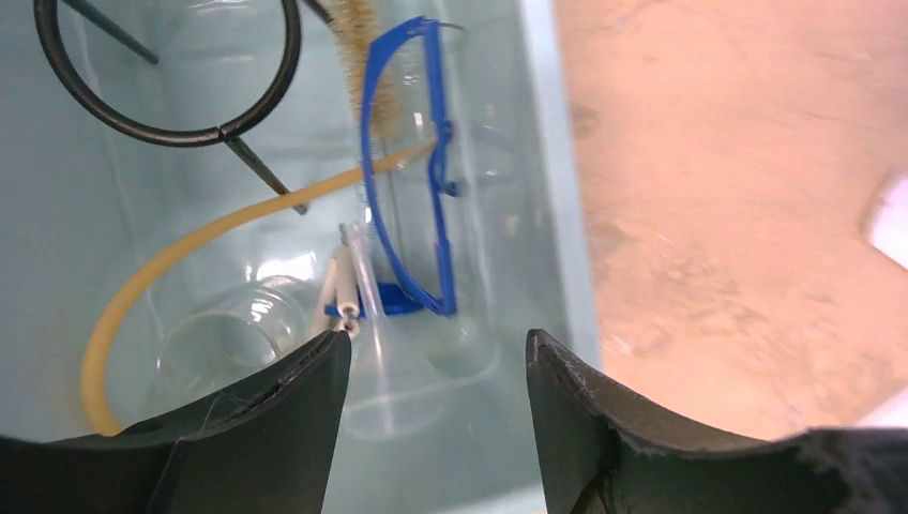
Prompt: If someone accidentally deleted half the image and the part of the light teal bin @ (105, 195) vanished, which half went, left or right?
Response: left

Prompt: Placing a thin print of this photo face up on a lightbox and looking down, which side would the amber hose @ (131, 291) appear on: right or left?
Response: left

Prompt: Relative to the amber hose @ (131, 291), is steering to the left a move toward or away from it?
Response: toward

